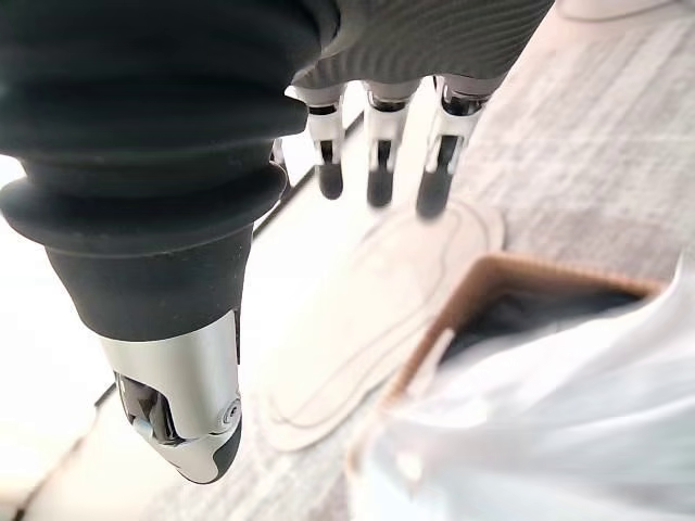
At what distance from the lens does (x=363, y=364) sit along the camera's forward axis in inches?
29.51

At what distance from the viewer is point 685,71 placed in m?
0.651

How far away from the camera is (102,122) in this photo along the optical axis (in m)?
0.048

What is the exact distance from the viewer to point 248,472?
2.547 feet

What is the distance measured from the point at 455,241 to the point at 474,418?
1.964 feet

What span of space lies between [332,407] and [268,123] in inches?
28.96

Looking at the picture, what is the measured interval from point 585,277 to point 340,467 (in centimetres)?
52.1

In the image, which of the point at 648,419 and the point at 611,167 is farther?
the point at 611,167

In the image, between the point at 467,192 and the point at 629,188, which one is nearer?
the point at 629,188

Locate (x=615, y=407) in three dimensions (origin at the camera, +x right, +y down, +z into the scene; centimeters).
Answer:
(17.0, 8.2, 20.8)

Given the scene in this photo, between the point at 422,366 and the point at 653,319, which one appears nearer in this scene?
the point at 653,319

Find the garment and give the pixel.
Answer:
[564, 434]

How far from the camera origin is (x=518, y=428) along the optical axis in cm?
21.9

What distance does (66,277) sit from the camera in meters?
0.066

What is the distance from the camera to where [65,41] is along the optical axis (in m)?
0.043

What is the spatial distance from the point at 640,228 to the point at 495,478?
534 millimetres

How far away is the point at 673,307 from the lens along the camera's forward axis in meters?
0.255

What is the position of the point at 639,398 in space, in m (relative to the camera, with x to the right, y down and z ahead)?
(0.186, 0.077, 0.209)
